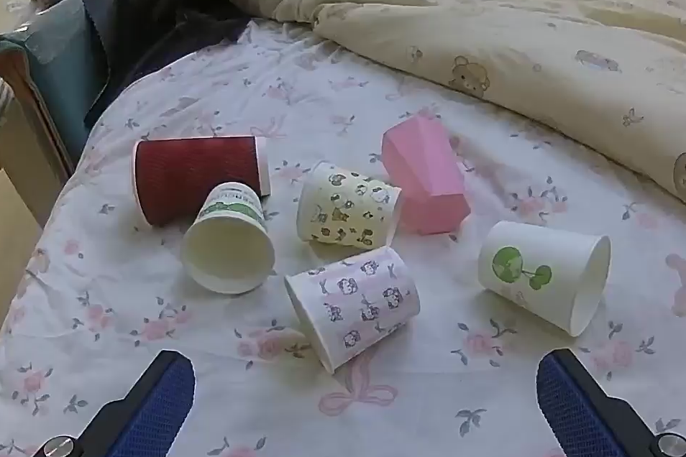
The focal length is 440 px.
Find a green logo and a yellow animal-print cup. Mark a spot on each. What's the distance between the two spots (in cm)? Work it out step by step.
Green logo: pixel (545, 271), depth ~ 26.1 cm
Yellow animal-print cup: pixel (347, 207), depth ~ 33.1 cm
Offset across the image ~ 13.4 cm
Depth offset = 33.1 - 26.1 = 7.0 cm
Total distance = sqrt(offset across the image**2 + depth offset**2) = sqrt(13.4**2 + 7.0**2) = 15.1 cm
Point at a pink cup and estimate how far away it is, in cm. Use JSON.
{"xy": [426, 174], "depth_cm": 35.8}
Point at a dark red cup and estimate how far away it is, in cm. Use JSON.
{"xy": [200, 178], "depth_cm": 38.1}
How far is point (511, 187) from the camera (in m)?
0.39
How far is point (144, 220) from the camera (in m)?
0.42
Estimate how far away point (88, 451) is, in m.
0.07
